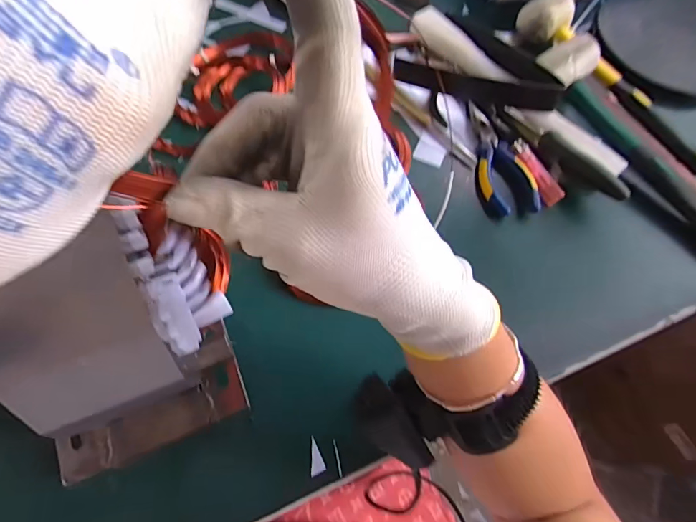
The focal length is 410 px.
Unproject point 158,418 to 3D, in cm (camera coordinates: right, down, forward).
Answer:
(-13.9, 11.5, 29.1)

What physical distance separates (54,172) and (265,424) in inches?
11.99

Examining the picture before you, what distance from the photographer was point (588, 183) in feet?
1.522

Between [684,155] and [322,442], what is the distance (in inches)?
20.45

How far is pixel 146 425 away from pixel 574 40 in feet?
1.911

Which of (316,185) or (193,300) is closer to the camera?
(316,185)

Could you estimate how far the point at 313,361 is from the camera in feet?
1.129

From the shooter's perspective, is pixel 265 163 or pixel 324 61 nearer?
pixel 324 61

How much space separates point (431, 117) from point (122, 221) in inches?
14.63

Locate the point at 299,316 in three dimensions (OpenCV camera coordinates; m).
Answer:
(-0.042, 0.048, 0.351)

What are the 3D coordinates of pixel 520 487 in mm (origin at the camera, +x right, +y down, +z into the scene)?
(105, 140, 258)

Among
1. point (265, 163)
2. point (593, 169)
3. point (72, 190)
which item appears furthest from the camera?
point (593, 169)

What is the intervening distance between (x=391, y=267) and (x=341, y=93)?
0.065 metres

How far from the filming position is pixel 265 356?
34.3 centimetres

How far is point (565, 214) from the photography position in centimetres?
50.8

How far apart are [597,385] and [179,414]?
3.994 feet

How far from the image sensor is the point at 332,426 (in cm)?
33.2

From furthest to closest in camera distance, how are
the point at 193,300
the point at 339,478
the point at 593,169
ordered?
the point at 593,169 → the point at 339,478 → the point at 193,300

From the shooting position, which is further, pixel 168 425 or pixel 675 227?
pixel 675 227

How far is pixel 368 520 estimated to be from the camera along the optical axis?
1.484 feet

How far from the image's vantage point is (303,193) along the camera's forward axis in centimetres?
15.3

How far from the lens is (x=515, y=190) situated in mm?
454

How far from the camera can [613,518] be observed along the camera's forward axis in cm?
26.6
